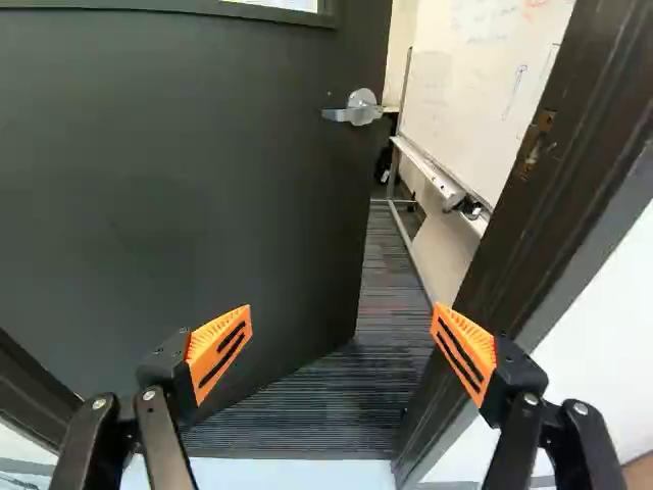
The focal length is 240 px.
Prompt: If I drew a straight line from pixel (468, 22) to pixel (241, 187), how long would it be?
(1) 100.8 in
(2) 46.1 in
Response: 2

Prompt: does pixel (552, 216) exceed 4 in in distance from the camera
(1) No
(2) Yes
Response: 2

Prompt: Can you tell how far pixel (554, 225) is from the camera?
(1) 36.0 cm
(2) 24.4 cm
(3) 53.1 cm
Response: 2

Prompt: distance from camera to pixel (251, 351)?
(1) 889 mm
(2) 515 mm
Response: 1

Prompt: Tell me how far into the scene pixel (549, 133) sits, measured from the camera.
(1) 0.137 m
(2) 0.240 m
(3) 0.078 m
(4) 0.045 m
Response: 2

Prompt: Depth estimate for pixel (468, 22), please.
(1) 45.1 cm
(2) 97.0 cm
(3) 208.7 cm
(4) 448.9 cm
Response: 2

